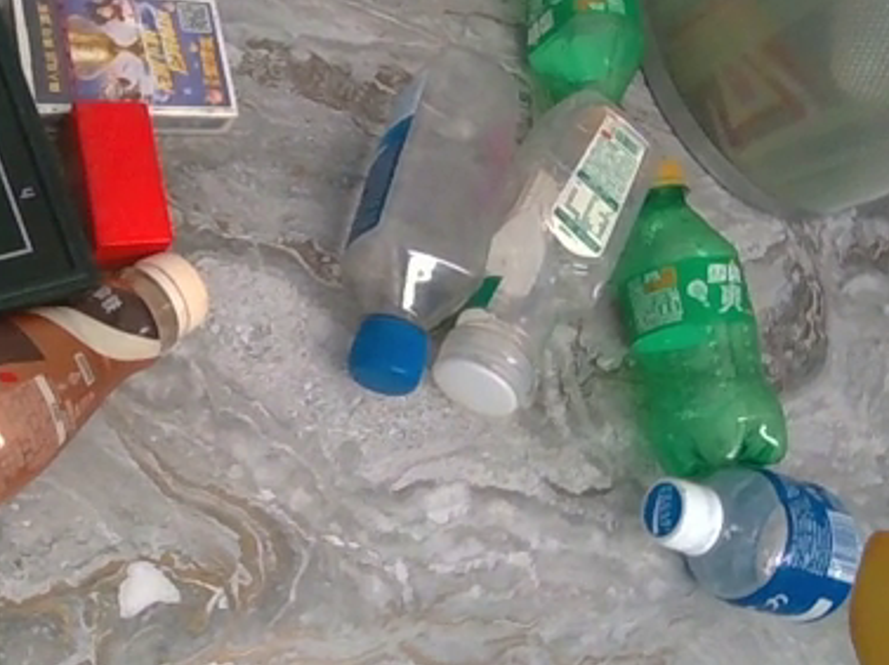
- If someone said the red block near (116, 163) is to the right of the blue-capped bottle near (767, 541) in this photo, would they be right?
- no
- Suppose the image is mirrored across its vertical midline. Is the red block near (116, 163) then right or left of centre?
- right
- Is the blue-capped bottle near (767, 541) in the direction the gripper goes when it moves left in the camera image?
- no
